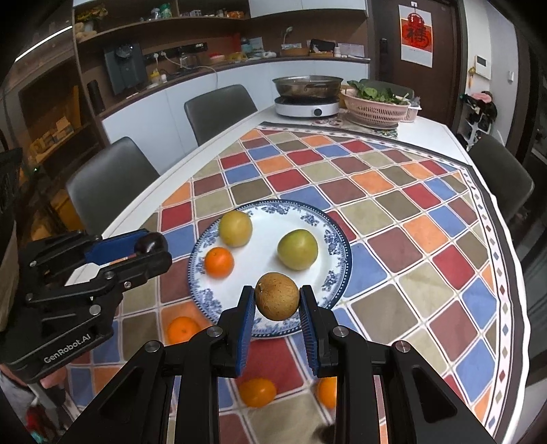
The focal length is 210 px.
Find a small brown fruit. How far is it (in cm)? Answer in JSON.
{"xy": [276, 292], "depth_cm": 10.4}
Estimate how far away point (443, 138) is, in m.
0.55
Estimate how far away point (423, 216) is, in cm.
30.6
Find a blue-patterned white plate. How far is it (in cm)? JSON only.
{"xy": [274, 218], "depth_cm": 32.7}
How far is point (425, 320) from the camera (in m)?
0.19
